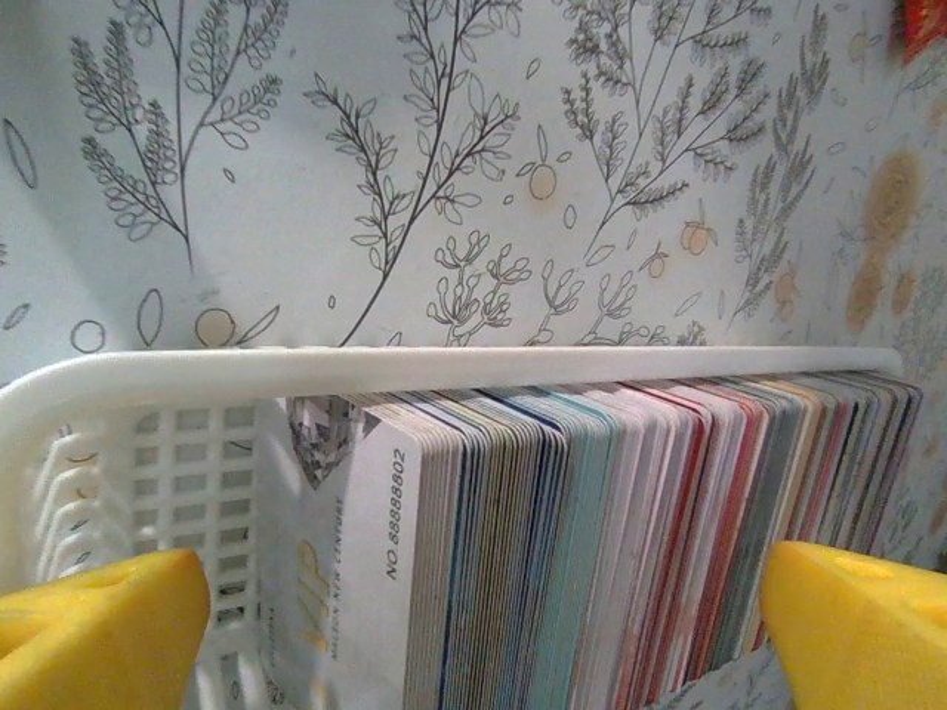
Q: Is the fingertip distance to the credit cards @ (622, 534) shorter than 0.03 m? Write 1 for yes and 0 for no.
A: 0
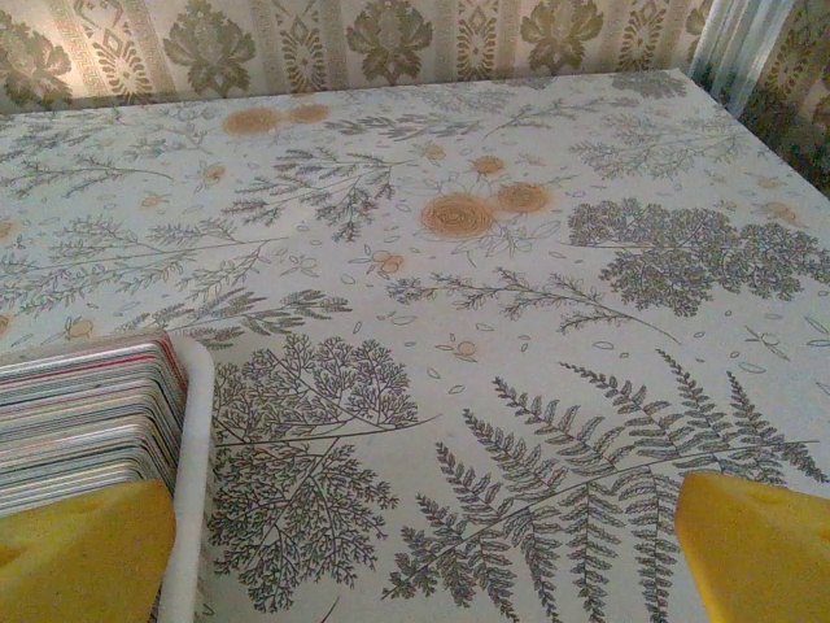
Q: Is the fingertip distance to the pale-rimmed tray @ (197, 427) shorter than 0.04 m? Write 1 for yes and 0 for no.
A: 0
